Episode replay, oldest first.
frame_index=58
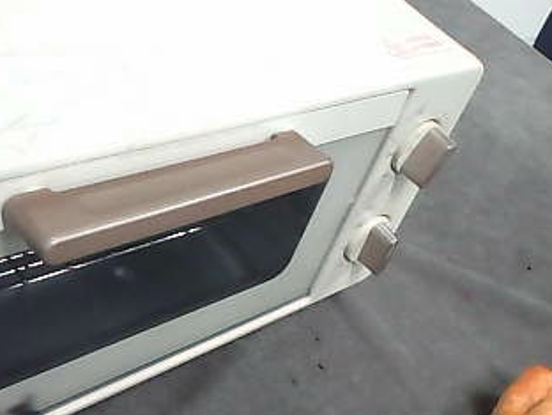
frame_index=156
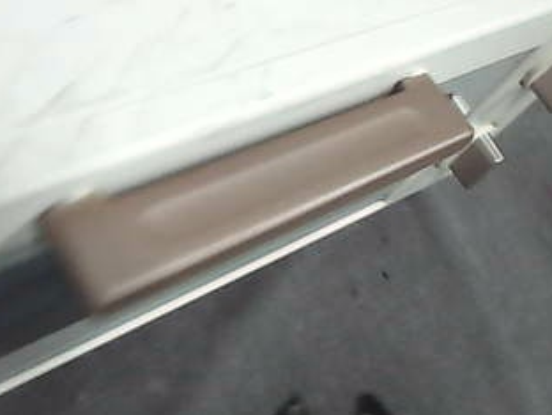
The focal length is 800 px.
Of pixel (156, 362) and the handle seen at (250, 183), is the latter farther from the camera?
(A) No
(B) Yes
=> (A)
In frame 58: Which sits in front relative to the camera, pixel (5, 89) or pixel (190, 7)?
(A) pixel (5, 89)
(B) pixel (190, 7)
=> (A)
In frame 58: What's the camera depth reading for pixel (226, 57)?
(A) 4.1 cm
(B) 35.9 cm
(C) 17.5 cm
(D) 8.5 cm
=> (B)
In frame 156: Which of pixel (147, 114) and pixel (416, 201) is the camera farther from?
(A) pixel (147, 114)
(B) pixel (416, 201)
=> (B)
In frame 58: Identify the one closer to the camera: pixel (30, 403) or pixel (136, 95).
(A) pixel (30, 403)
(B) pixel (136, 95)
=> (B)
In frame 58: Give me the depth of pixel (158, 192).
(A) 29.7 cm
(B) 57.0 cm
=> (A)
